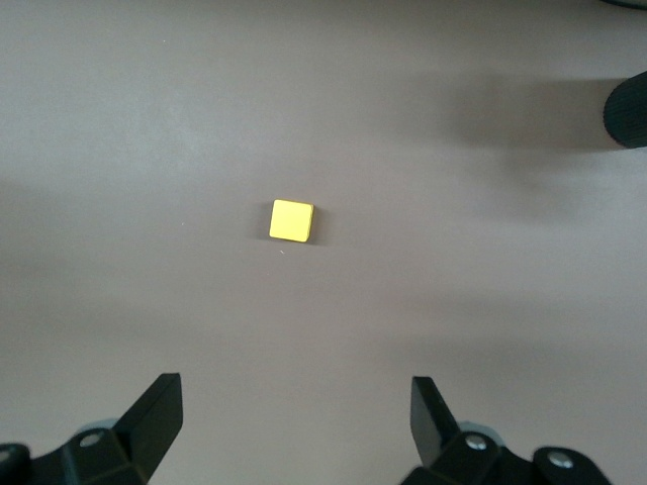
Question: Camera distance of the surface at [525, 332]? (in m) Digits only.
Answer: 0.574

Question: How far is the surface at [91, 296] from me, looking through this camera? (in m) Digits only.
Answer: 0.584

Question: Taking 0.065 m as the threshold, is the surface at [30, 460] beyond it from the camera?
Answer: Yes.

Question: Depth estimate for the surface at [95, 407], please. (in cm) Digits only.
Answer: 60.4

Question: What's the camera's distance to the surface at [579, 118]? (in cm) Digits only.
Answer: 53.9

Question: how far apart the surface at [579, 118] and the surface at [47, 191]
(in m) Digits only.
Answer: 0.768

